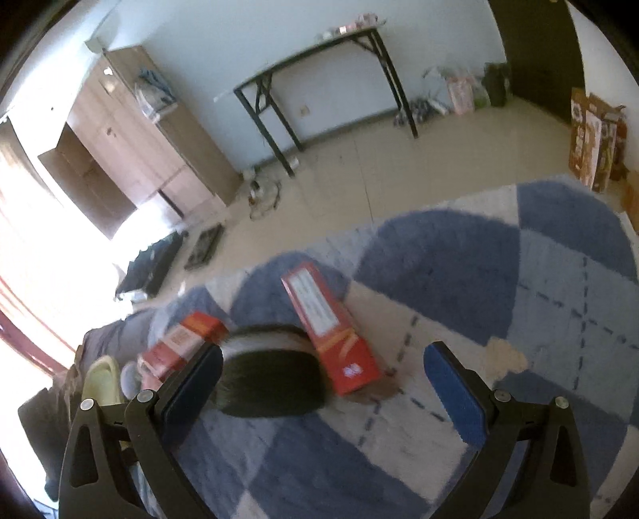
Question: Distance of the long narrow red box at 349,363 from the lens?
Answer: ~11.7 cm

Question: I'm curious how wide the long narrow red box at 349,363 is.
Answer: ~2.5 cm

